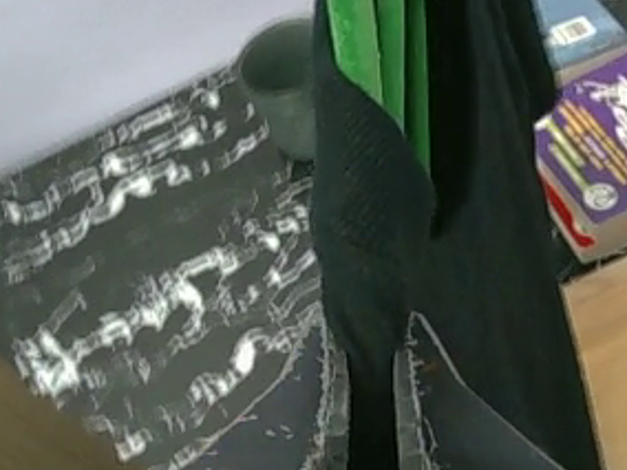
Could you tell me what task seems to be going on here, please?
The gripper seems to be picking up or moving a dark cloth.
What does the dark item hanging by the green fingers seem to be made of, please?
It seems to be made of fabric.
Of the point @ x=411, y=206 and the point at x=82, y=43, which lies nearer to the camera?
the point @ x=411, y=206
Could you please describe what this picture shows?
A gripper with green fingers is close to a dark piece of fabric, with a greyish-green cup on a dark surface patterned in white and some colourful boxes or books off to the right.
